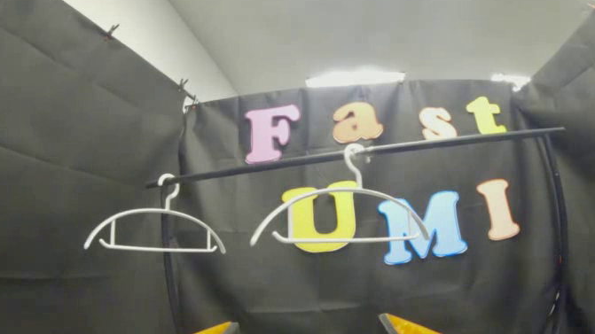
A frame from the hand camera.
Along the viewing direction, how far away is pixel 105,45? 97 cm.
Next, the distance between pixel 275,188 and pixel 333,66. 222 cm.
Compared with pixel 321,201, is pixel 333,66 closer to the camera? Nope.
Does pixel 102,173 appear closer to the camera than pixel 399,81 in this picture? Yep.
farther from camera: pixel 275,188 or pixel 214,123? Pixel 214,123.
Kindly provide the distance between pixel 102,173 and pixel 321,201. 92 cm.
